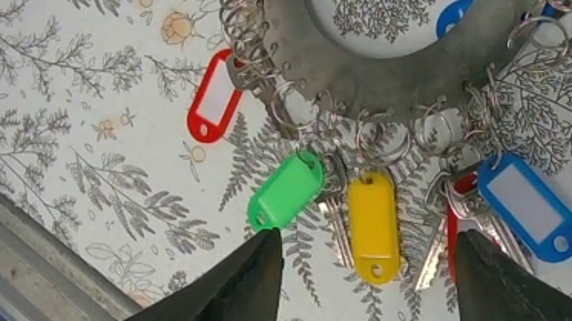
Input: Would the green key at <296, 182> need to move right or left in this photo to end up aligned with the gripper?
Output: right
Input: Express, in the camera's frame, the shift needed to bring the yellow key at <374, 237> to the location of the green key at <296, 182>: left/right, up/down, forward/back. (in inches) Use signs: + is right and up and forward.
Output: [-1.4, 0.9, 0.6]
